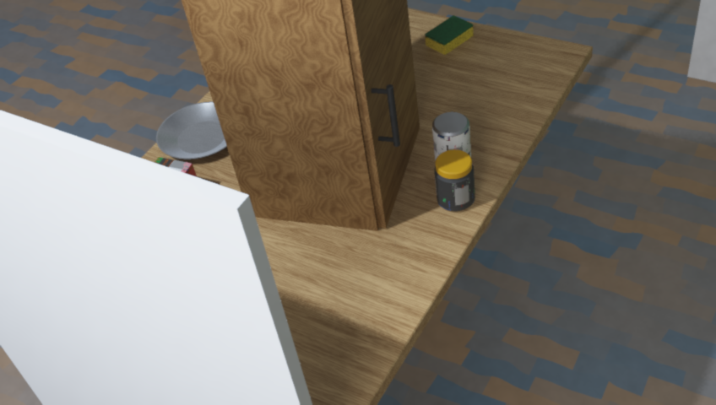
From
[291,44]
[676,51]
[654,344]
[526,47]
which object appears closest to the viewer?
[291,44]

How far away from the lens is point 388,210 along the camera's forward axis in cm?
153.2

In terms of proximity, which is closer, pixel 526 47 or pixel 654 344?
pixel 526 47

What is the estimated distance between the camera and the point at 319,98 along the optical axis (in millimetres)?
1340

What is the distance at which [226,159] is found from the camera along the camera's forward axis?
1720 millimetres

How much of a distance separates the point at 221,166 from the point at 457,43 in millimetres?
585

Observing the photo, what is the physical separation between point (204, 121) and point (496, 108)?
23.78 inches

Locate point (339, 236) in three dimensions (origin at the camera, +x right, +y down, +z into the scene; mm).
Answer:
(-32, 61, 1532)

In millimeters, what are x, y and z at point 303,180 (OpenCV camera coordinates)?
(-94, -39, 1485)

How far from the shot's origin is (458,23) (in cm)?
189.8

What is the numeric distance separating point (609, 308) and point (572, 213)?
37.4cm

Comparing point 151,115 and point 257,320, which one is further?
point 151,115

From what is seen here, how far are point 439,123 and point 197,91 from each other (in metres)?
1.986

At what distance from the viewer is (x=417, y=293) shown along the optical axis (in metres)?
1.419

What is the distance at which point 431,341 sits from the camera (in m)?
2.373

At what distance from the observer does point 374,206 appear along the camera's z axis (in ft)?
4.890

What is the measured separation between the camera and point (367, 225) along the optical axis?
5.007 ft
